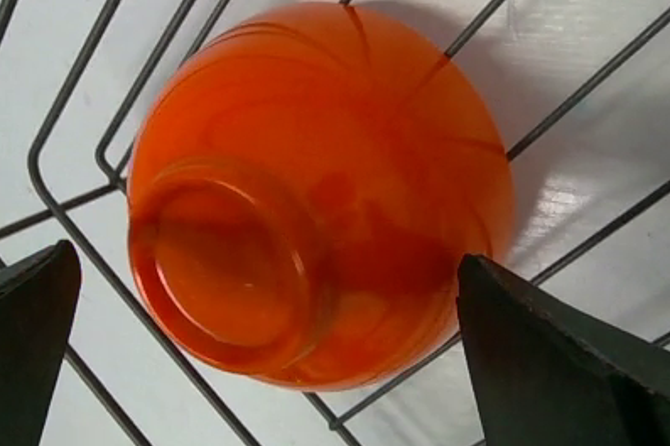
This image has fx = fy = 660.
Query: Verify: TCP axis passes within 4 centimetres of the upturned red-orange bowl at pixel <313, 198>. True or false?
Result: true
